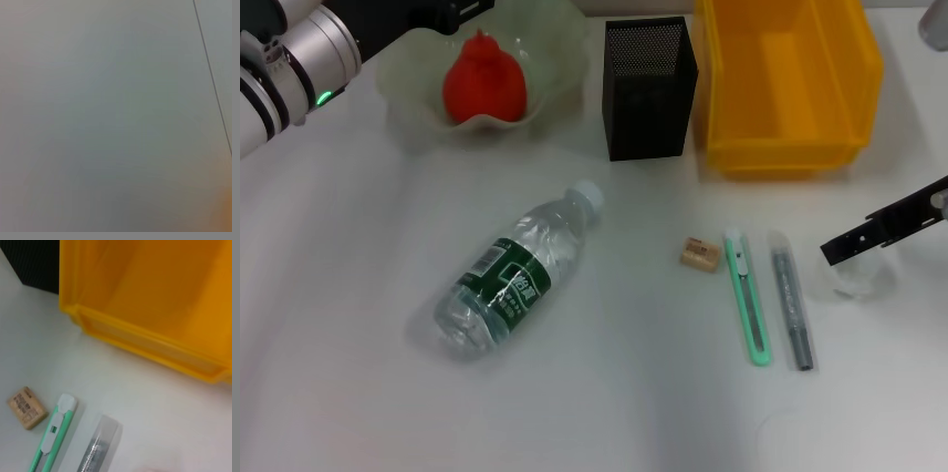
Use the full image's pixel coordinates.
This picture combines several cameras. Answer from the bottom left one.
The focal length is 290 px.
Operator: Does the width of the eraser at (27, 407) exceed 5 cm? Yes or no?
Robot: no
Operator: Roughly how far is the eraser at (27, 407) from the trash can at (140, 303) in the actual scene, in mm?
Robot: 139 mm
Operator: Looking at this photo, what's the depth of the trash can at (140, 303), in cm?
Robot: 27.2 cm
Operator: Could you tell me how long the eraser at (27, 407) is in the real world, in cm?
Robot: 3.2 cm
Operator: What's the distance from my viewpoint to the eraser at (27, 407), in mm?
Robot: 246 mm
